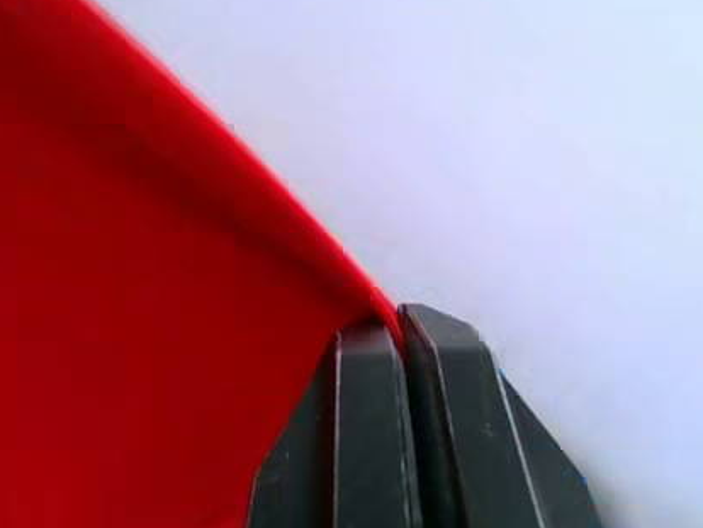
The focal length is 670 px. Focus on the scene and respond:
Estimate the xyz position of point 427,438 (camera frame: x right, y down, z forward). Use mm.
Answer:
(8, 18, 68)

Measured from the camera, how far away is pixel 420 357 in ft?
0.258

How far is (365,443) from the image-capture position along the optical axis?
64 mm

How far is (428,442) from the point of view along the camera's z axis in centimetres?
6.7

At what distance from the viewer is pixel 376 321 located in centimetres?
9.0

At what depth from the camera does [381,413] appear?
6.7 centimetres

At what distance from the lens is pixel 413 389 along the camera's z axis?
0.251 feet

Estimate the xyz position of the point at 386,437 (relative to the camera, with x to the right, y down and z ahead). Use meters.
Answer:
(0.003, 0.017, 0.065)

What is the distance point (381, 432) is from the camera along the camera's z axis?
65mm

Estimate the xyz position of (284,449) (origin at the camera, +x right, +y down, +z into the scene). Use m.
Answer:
(-0.007, 0.019, 0.067)

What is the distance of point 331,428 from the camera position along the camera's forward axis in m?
0.066

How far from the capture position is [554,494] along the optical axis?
6.2 cm

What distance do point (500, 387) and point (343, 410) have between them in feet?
0.059
